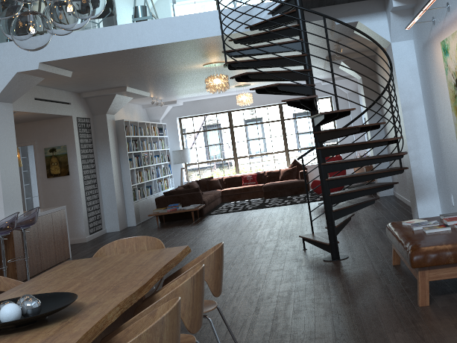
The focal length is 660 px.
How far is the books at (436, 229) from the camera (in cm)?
594.6
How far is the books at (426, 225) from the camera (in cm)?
621.3
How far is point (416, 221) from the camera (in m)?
6.518
